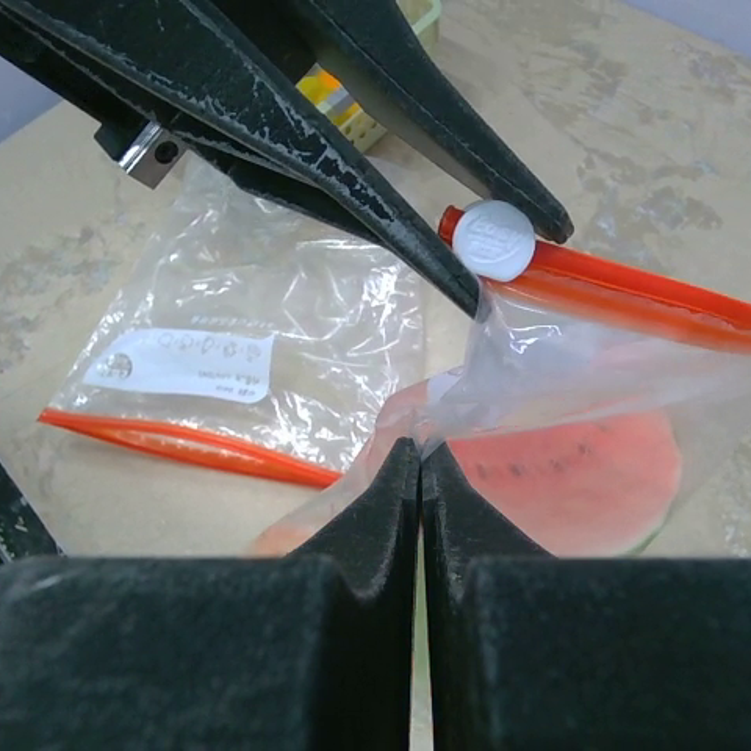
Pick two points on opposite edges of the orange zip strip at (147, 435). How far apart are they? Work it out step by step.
Physical size ≈ 22.2 cm
Edges: (41, 413), (338, 477)
Apparent size = √((338 - 41)² + (477 - 413)²) = 304 px
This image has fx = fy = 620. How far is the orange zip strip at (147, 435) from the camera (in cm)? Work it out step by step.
Distance from the camera = focal length × physical size / apparent size = 620 × 22.2 / 304 = 45.3 cm
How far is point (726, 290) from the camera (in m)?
0.459
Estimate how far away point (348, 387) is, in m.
0.456
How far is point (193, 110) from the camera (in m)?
0.100
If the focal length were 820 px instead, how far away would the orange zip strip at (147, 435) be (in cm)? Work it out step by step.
Distance from the camera = focal length × physical size / apparent size = 820 × 22.2 / 304 = 59.9 cm
